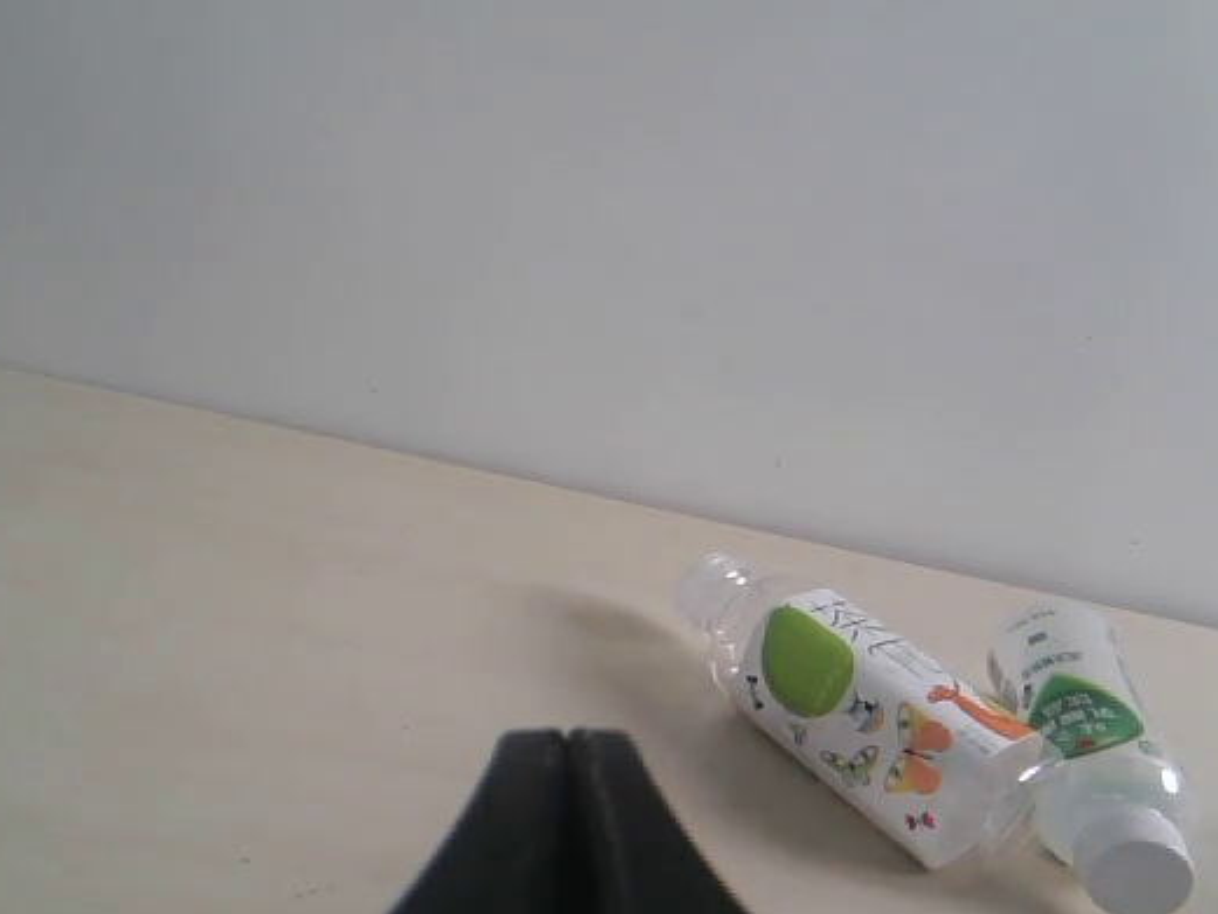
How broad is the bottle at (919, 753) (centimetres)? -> 6.7 centimetres
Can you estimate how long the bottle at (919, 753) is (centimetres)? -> 20.3 centimetres
